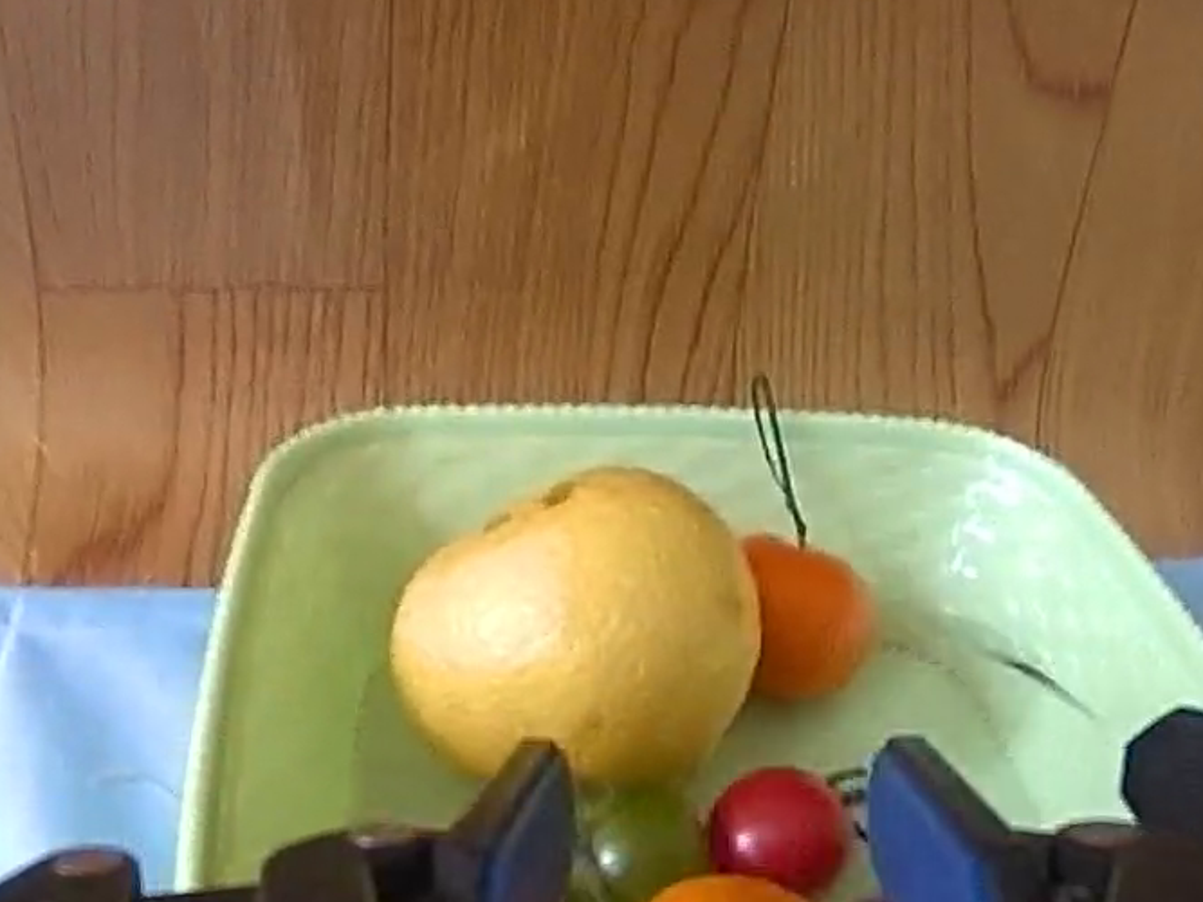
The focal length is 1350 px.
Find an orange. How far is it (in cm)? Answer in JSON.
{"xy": [814, 607], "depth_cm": 27.1}
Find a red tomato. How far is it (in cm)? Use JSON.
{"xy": [774, 827], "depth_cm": 22.0}
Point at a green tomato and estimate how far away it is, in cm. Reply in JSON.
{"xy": [642, 843], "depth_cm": 21.5}
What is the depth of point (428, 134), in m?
0.30
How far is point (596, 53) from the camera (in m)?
0.30
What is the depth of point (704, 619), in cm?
22.9
